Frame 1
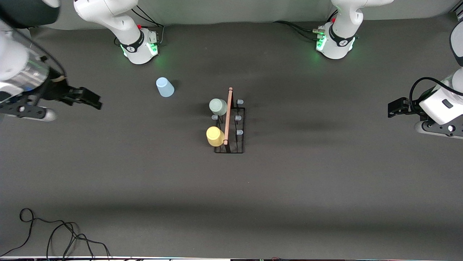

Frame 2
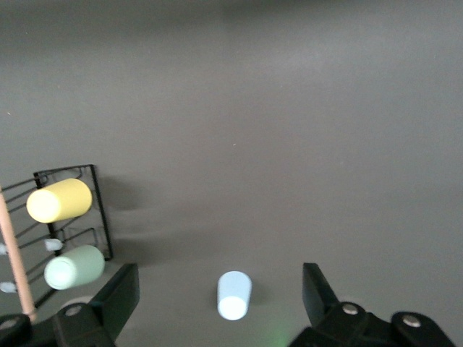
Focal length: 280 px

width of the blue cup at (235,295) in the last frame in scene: 7.3 cm
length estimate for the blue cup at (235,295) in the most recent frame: 10.4 cm
